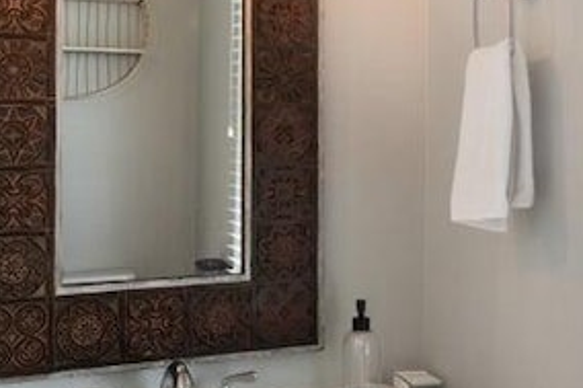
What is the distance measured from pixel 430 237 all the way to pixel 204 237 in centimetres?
52

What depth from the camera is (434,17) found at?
6.91ft

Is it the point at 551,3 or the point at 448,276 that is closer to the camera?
the point at 551,3

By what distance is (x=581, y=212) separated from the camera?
159cm

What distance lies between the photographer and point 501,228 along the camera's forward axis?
5.62 ft

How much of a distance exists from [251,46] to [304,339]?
63 cm

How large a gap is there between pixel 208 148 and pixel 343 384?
59cm

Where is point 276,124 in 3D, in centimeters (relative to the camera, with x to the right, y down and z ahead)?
(-3, -15, 201)

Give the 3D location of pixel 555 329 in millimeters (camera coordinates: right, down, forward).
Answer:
(471, 242, 1680)

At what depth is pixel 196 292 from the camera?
199 cm

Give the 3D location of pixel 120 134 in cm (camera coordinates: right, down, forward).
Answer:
(-33, -12, 191)

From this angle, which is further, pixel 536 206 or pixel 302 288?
pixel 302 288

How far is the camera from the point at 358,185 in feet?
6.92

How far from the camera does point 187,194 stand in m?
1.97

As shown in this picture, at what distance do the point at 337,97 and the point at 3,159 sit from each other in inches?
27.3

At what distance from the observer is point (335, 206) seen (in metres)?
2.10

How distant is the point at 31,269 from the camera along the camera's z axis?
186cm

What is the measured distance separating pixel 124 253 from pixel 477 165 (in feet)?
2.36

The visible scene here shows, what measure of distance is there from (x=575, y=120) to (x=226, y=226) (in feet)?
2.50

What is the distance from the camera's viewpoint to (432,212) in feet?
7.03
